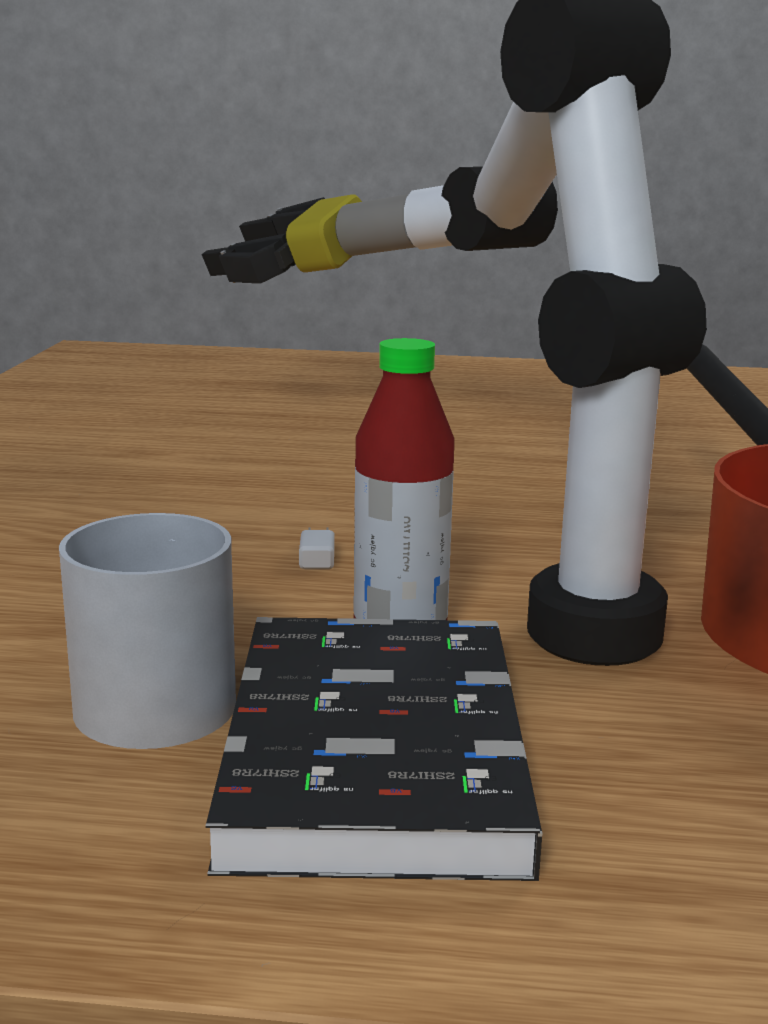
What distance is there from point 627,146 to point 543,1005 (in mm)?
415

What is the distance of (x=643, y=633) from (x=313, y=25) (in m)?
3.279

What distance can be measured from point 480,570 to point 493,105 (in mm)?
3154

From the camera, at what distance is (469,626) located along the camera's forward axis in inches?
25.35

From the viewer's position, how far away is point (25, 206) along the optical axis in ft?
11.924

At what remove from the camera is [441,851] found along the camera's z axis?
0.471 meters

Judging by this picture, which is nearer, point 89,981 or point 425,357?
point 89,981

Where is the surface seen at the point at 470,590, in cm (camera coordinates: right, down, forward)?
(5.6, 5.1, 75.1)

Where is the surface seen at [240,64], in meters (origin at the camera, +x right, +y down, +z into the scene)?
(-0.438, -1.366, 3.541)

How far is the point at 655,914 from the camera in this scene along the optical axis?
17.93 inches

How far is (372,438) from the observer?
627 mm

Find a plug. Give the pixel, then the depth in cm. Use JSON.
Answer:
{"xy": [317, 549], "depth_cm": 77.2}

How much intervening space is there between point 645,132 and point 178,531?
3.453m

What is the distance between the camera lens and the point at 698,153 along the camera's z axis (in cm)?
373.4

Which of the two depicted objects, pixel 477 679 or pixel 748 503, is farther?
pixel 748 503

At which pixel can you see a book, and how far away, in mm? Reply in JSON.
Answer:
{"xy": [375, 756], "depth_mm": 516}

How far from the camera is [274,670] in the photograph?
0.591 m

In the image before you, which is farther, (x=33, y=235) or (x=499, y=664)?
(x=33, y=235)

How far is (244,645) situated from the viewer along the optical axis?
0.670 metres
